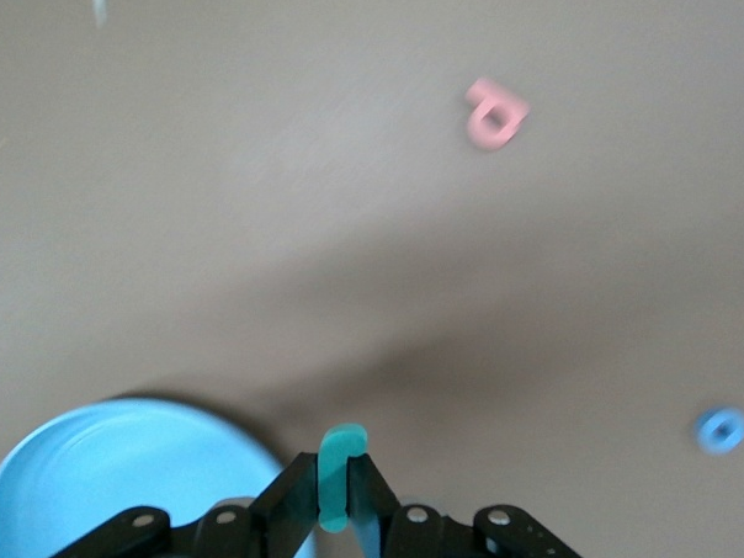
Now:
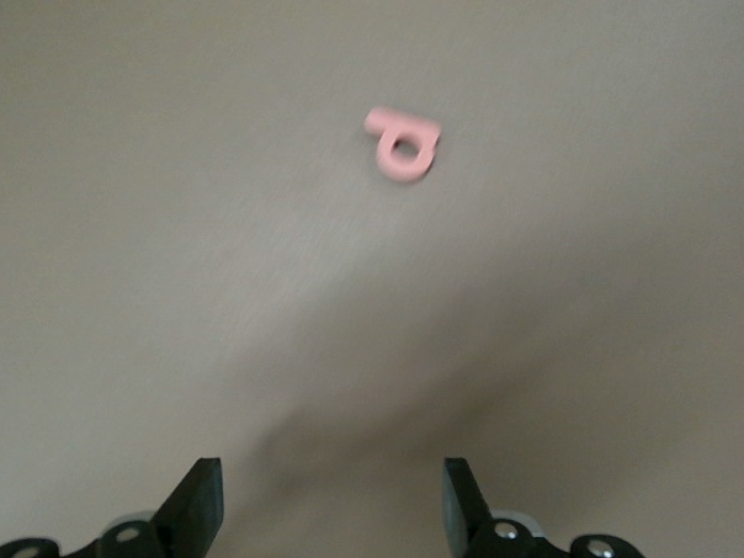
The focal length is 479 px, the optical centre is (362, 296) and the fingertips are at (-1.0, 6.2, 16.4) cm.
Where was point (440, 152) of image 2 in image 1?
[521, 130]
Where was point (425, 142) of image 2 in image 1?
[512, 118]
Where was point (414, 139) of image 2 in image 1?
[504, 114]
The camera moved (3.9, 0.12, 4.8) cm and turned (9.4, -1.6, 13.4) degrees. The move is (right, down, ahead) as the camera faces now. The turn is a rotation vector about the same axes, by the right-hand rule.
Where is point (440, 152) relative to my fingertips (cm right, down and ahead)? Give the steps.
Match in image 1: (521, 130)
Lens distortion: small
With the camera's turn undone = (521, 130) rotated by (-9.4, 1.6, -13.4) degrees = (496, 180)
Parallax in x = 496 - 440 = 56 px
Pixels from centre = 496 - 362 = 134 px
Depth = (focal length * move right - pixels from centre * move ahead) / parallax = (479 * 3.9 - 134 * 4.8) / 56 = (1868.1 - 643.2) / 56 = 1224.9 / 56 = 21.9 cm
Right of the camera = (x - centre x) * depth / focal length = (440 - 362) * 21.9 / 479 = 3.6 cm
Down from the camera = (y - centre y) * depth / focal length = (152 - 296) * 21.9 / 479 = -6.6 cm
Offset = (right, down, depth) - fingertips = (3.6, -6.6, 21.9) - (-1.0, 6.2, 16.4) = (4.6, -12.8, 5.5) cm
Would the fingertips close on that exact spot? no
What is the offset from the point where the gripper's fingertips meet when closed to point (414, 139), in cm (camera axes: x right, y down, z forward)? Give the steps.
Match in image 1: (504, 114)
Lens distortion: small
With the camera's turn undone = (504, 114) rotated by (-9.4, 1.6, -13.4) degrees = (476, 170)
Parallax in x = 476 - 414 = 62 px
Pixels from centre = 476 - 362 = 114 px
Depth = (focal length * move right - pixels from centre * move ahead) / parallax = (479 * 3.9 - 114 * 4.8) / 62 = (1868.1 - 547.2) / 62 = 1320.9 / 62 = 21.3 cm
Right of the camera = (x - centre x) * depth / focal length = (414 - 362) * 21.3 / 479 = 2.3 cm
Down from the camera = (y - centre y) * depth / focal length = (139 - 296) * 21.3 / 479 = -7.0 cm
Offset = (right, down, depth) - fingertips = (2.3, -7.0, 21.3) - (-1.0, 6.2, 16.4) = (3.3, -13.2, 4.9) cm
Would the fingertips close on that exact spot? no
